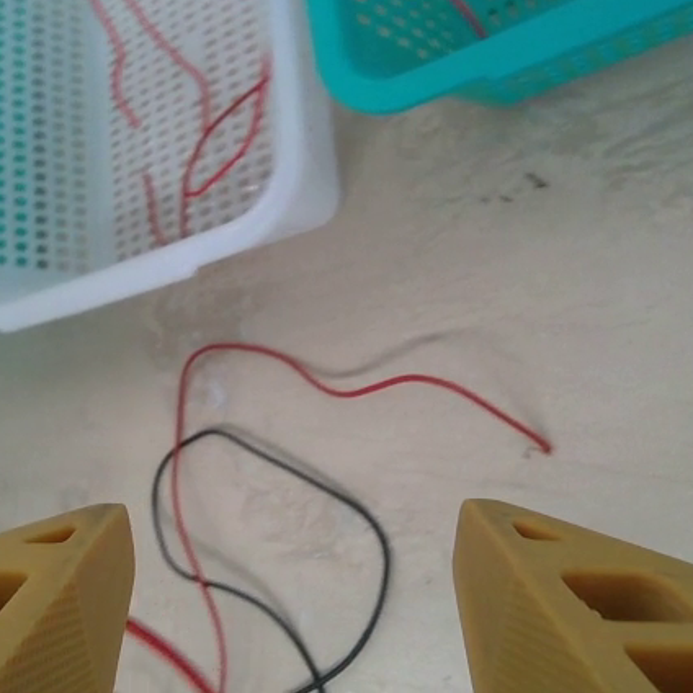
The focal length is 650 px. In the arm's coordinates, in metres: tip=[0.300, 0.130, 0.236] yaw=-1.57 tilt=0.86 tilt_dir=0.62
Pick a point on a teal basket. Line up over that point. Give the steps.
Teal basket: at (396, 48)
Spot straight below the gripper: (585, 463)
Offset right in the image ~ -0.047 m
Offset up in the image ~ 0.172 m
Image right, in the arm's axes = (cos(yaw), sin(yaw)) = (cos(-1.57), sin(-1.57)) = (0.001, -1.000)
Image up, in the arm's axes = (-sin(yaw), cos(yaw)) = (1.000, 0.001)
Move = offset right * image right + offset up * image up = -0.047 * (0.001, -1.000) + 0.172 * (1.000, 0.001) = (0.172, 0.047) m
New position = tip + move = (0.300, 0.130) + (0.172, 0.047) = (0.472, 0.177) m
Length of the move = sqrt(0.172**2 + 0.047**2) = 0.178 m
Lined up before moving (within 0.02 m)? 0.178 >= 0.02, so no
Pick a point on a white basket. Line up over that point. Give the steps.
White basket: at (48, 241)
Spot straight below the gripper: (585, 463)
Offset right in the image ~ -0.314 m
Offset up in the image ~ 0.136 m
Image right, in the arm's axes = (cos(yaw), sin(yaw)) = (cos(-1.57), sin(-1.57)) = (0.001, -1.000)
Image up, in the arm's axes = (-sin(yaw), cos(yaw)) = (1.000, 0.001)
Move = offset right * image right + offset up * image up = -0.314 * (0.001, -1.000) + 0.136 * (1.000, 0.001) = (0.136, 0.314) m
New position = tip + move = (0.300, 0.130) + (0.136, 0.314) = (0.436, 0.444) m
Length of the move = sqrt(0.136**2 + 0.314**2) = 0.342 m
Lined up before moving (within 0.02 m)? 0.342 >= 0.02, so no
